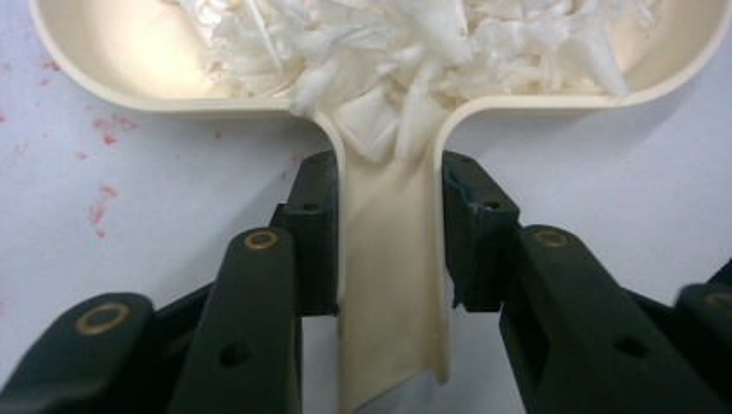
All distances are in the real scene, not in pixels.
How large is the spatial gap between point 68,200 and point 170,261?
35mm

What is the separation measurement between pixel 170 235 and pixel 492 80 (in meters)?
0.101

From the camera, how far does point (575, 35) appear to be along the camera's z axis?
0.309 ft

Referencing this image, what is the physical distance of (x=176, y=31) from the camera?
0.104 m

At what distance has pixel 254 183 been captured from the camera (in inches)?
4.37

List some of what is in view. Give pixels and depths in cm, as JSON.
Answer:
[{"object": "cream dustpan", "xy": [113, 47], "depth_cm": 10.2}]

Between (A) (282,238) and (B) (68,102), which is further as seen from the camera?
(B) (68,102)

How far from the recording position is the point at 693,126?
111mm

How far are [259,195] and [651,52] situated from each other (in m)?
0.116

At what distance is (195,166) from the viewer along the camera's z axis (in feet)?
0.364

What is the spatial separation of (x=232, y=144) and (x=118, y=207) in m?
0.039

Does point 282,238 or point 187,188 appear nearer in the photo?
point 282,238

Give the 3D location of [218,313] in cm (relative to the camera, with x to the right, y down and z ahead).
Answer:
(-2.1, 1.5, 5.2)

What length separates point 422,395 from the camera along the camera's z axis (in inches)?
4.08

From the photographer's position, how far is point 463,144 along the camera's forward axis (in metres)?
0.107

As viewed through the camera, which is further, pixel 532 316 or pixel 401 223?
pixel 401 223

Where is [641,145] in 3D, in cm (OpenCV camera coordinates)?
(8.2, -1.8, 11.1)

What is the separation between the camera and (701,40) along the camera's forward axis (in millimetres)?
93
